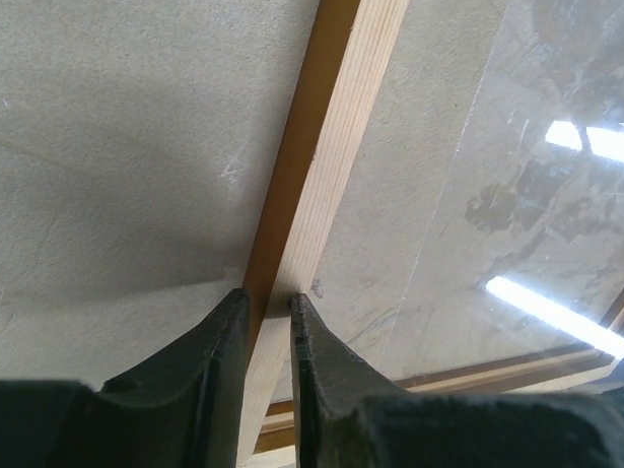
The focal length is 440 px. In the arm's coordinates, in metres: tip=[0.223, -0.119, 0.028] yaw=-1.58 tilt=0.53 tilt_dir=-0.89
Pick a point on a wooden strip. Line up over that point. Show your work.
Wooden strip: pixel (362, 6)
Going straight down, the gripper lands at: (269, 299)
Gap right in the picture ~ 0.027 m
Gap up in the picture ~ 0.089 m
Picture right, in the arm's axes = (cos(yaw), sin(yaw)) = (cos(-1.58), sin(-1.58)) = (-0.009, -1.000)
Picture up, in the arm's axes = (-sin(yaw), cos(yaw)) = (1.000, -0.009)
Move = gap right * picture right + gap up * picture up = 0.027 * (-0.009, -1.000) + 0.089 * (1.000, -0.009) = (0.089, -0.028) m
New position = tip + move = (0.223, -0.119) + (0.089, -0.028) = (0.312, -0.147) m
Length of the move = sqrt(0.089**2 + (-0.028)**2) = 0.093 m
Already lined up (within 0.02 m)? 0.093 >= 0.02, so no
